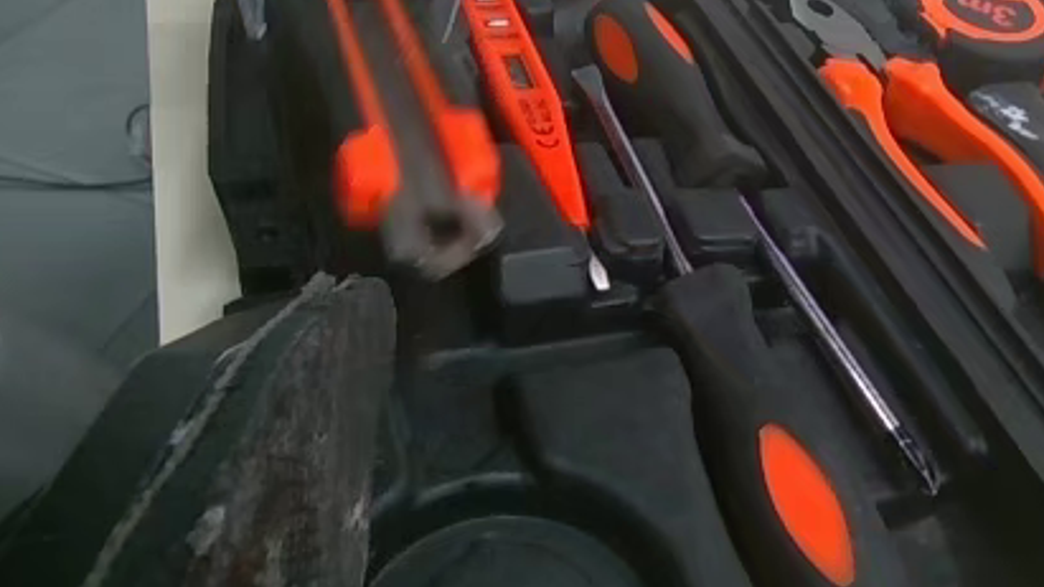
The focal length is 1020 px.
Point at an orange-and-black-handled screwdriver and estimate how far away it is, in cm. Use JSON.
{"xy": [649, 62], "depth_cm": 29.1}
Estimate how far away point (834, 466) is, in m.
0.199
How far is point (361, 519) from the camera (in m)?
0.089
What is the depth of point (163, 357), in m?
0.071
